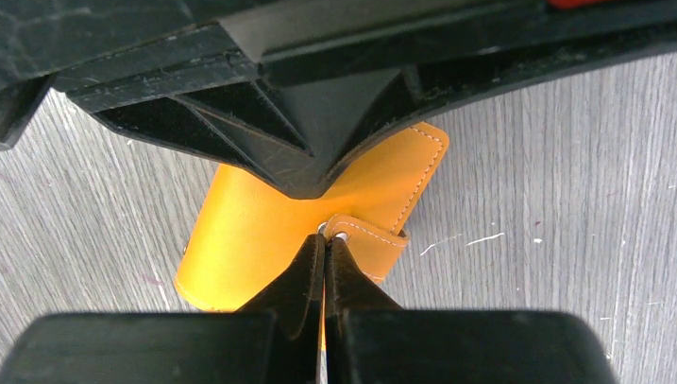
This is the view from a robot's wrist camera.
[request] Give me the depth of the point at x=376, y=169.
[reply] 15 centimetres
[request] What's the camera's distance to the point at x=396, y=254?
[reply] 16 centimetres
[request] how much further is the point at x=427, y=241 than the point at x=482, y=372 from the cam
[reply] 15 centimetres
